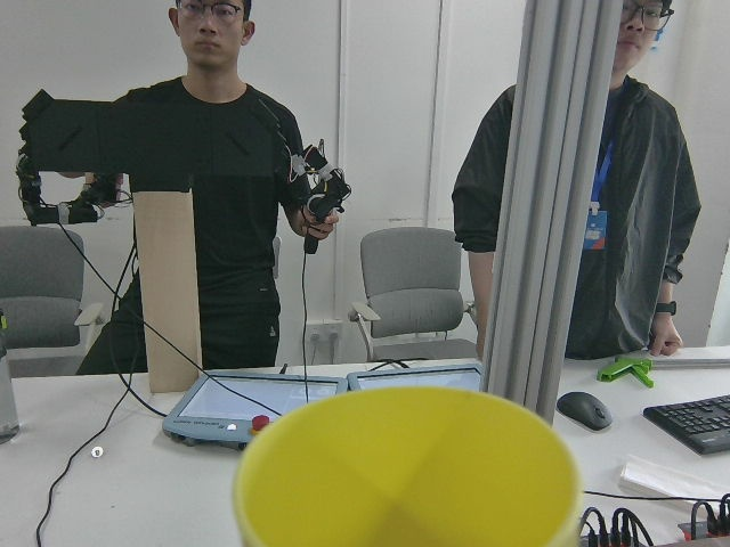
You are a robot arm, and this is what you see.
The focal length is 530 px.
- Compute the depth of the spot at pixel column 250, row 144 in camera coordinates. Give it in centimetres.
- about 96.2 cm
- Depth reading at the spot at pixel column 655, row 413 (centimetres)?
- about 101.5 cm
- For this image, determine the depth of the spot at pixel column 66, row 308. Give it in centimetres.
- about 190.4 cm
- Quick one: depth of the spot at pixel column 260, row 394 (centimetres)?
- about 99.9 cm
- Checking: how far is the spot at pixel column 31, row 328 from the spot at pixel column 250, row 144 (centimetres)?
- about 140.0 cm
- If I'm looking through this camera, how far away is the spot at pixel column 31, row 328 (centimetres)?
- about 187.3 cm
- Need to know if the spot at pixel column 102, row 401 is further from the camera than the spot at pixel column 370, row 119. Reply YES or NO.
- NO
